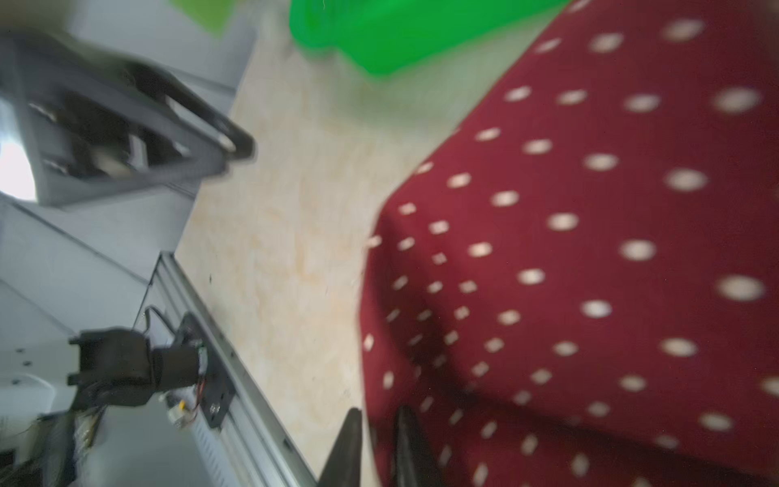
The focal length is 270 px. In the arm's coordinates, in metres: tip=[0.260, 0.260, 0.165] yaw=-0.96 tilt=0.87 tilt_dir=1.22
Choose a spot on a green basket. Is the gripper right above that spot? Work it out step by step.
Green basket: pixel (385, 33)
Where the gripper would land: (386, 406)
Offset right in the picture ~ -0.057 m
Offset up in the picture ~ 0.259 m
Picture right, in the arm's axes = (cos(yaw), sin(yaw)) = (cos(-0.96), sin(-0.96)) = (0.574, -0.819)
Picture up, in the arm's axes = (-sin(yaw), cos(yaw)) = (0.819, 0.574)
Move = offset right * picture right + offset up * picture up = -0.057 * (0.574, -0.819) + 0.259 * (0.819, 0.574) = (0.179, 0.195) m
Goal = tip + move = (0.260, 0.260) + (0.179, 0.195) = (0.439, 0.455) m
Length of the move = sqrt(0.179**2 + 0.195**2) = 0.265 m
Lined up (within 0.02 m)? 0.265 >= 0.02, so no
